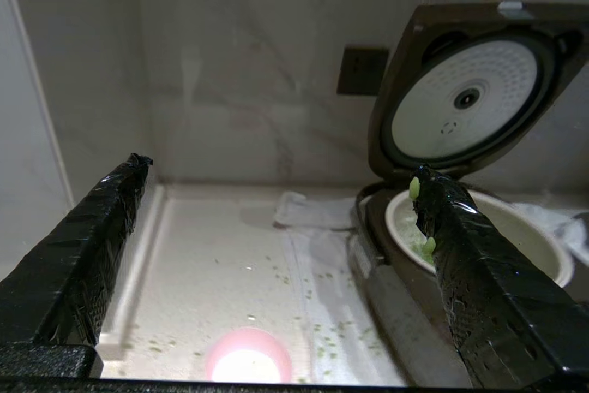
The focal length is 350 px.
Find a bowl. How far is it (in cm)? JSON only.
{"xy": [536, 243], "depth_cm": 52.5}
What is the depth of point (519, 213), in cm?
55.7
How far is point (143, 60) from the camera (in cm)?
66.7
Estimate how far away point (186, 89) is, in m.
0.73
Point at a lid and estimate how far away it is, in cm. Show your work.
Position in the image: (481, 71)
Edges: (379, 91), (560, 91)
Apparent size = 560 - 379 = 181 px
Real size ≈ 26.5 cm
Distance = focal length × real size / apparent size = 350 × 26.5 / 181 = 51.2 cm
